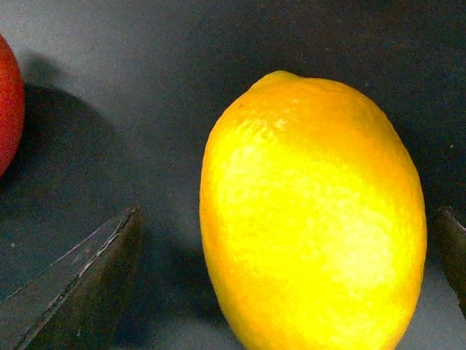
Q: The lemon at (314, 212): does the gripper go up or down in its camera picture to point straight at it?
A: up
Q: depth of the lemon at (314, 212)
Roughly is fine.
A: approximately 8 centimetres
